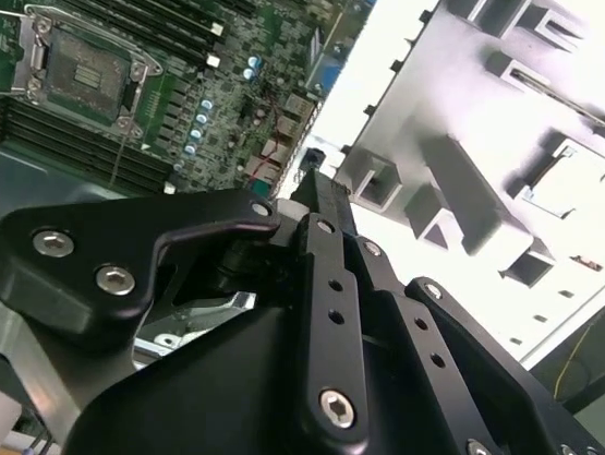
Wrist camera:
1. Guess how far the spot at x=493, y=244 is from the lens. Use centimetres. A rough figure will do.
25 centimetres
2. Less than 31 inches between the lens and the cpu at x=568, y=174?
Yep
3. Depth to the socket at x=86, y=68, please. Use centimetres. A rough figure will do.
32 centimetres
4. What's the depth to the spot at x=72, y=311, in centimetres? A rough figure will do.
6 centimetres
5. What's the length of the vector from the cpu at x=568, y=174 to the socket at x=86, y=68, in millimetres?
396 millimetres
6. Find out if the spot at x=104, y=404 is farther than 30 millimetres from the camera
Yep
